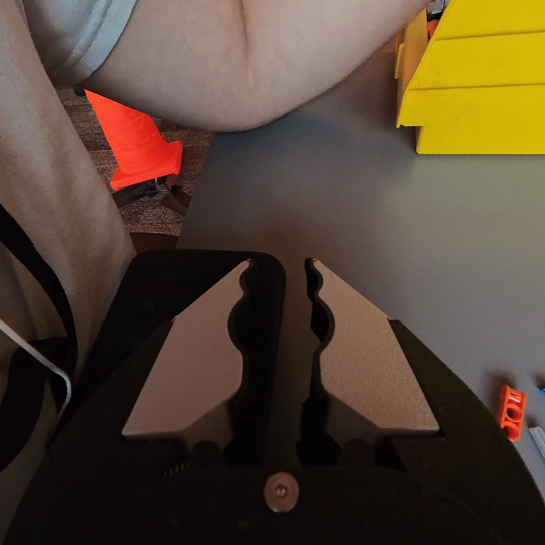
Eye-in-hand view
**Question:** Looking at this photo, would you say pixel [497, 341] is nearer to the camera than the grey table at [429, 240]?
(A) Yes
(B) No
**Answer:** (A)

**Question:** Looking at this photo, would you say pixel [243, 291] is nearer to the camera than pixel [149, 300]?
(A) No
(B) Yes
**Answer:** (B)

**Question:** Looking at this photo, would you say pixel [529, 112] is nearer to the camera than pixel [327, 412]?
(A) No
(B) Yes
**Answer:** (A)

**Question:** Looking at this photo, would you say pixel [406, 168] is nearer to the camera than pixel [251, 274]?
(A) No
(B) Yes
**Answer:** (A)

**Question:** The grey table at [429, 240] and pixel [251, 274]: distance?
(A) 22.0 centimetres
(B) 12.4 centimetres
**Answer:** (B)

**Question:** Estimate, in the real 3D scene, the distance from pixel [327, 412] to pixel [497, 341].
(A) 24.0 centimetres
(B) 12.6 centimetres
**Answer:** (B)

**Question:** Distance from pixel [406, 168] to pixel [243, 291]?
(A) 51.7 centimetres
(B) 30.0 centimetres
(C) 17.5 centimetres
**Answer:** (C)

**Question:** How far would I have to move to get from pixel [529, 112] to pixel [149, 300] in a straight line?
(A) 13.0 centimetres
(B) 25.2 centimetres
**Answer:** (B)

